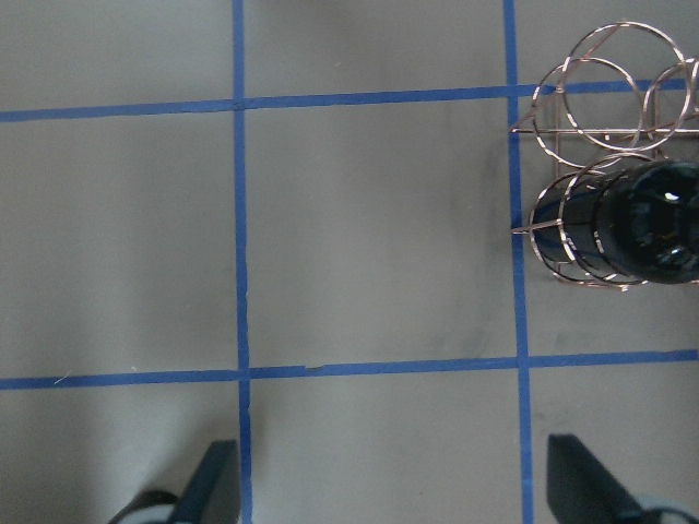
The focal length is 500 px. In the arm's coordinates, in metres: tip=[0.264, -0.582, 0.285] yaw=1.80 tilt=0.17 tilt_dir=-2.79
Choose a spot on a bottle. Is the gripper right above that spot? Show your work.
Bottle: at (629, 218)
Spot straight below the gripper: (374, 354)
Gap right in the image ≈ 0.138 m
Gap up in the image ≈ 0.089 m
Image right, in the arm's axes = (cos(yaw), sin(yaw)) = (cos(1.80), sin(1.80)) = (-0.227, 0.974)
Image up, in the arm's axes = (-sin(yaw), cos(yaw)) = (-0.974, -0.227)
Move = gap right × image right + gap up × image up = 0.138 × (-0.227, 0.974) + 0.089 × (-0.974, -0.227) = (-0.118, 0.114) m
New position = tip + move = (0.264, -0.582) + (-0.118, 0.114) = (0.146, -0.468) m
Length of the move = √((-0.118)² + 0.114²) = 0.164 m
Lined up (within 0.02 m)? 0.164 ≥ 0.02, so no
